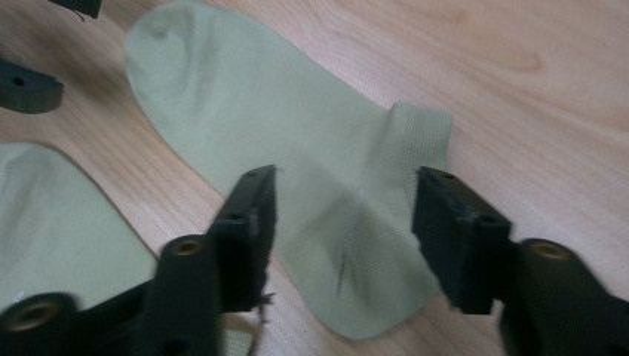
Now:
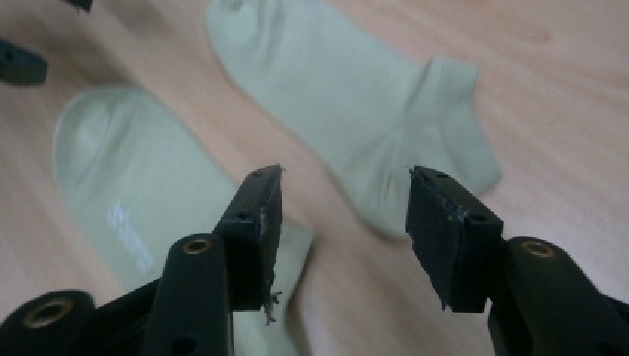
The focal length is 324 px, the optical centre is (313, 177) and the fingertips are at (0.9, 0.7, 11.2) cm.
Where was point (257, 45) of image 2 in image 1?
[185, 84]
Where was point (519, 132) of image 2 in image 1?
[505, 191]
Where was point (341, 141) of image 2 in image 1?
[288, 209]
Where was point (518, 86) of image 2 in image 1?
[503, 130]
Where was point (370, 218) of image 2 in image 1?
[321, 315]
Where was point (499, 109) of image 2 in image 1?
[480, 158]
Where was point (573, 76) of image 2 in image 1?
[569, 115]
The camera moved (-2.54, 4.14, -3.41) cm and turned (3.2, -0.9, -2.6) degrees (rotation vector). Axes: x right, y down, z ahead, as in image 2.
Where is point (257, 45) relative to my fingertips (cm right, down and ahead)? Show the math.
Same point in image 1: (185, 84)
Lens distortion: small
Without the rotation = (185, 84) rotated by (-3.2, 0.9, 2.6) degrees = (197, 98)
Shift in x = 197 - 257 = -60 px
Pixels from centre = 197 - 313 = -116 px
Depth = (focal length · move right - pixels from centre · move ahead) / shift = (324 · (-2.54) - (-116) · (-3.41)) / (-60) = (-822.96 - 395.56) / (-60) = -1218.52 / (-60) = 20.3 cm
Right of the camera ≈ -3.6 cm
Down from the camera ≈ -8.4 cm
From the fingertips = (right, down, depth) - fingertips = (-3.6, -8.4, 20.3) - (0.9, 0.7, 11.2) = (-4.5, -9.1, 9.1) cm
If I closed now, would that point be between the fingertips? no
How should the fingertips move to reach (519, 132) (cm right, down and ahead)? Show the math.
Same point in image 1: (505, 191)
Lens distortion: small
Without the rotation = (505, 191) rotated by (-3.2, 0.9, 2.6) degrees = (512, 218)
Shift in y = 218 - 132 = 86 px
Pixels from centre = 218 - 177 = 41 px
Depth = (focal length · move down - pixels from centre · move ahead) / shift = (324 · 4.14 - 41 · (-3.41)) / 86 = (1341.36 - (-139.81)) / 86 = 1481.17 / 86 = 17.2 cm
Right of the camera ≈ 11.1 cm
Down from the camera ≈ -2.4 cm
From the fingertips = (right, down, depth) - fingertips = (11.1, -2.4, 17.2) - (0.9, 0.7, 11.2) = (10.2, -3.1, 6.0) cm
If I closed now, would that point be between the fingertips? no
